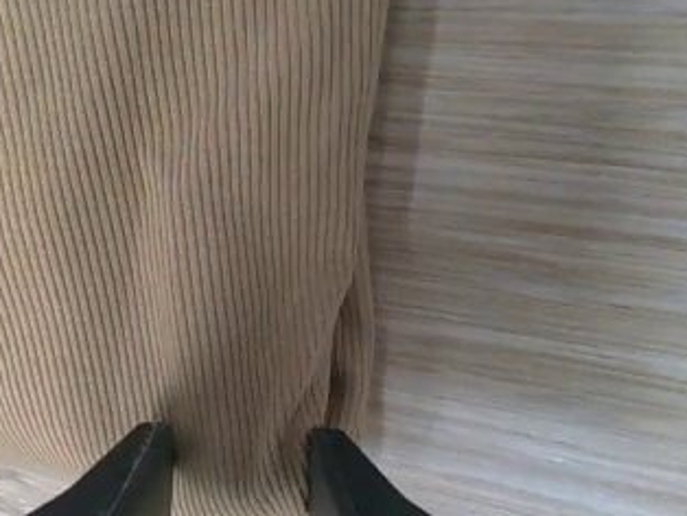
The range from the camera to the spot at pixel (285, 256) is 138 mm.
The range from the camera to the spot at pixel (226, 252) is 135 mm.
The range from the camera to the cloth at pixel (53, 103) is 128 mm.
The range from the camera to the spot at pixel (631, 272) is 142 mm.
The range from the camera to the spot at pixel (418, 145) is 147 mm.
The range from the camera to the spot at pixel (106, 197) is 134 mm.
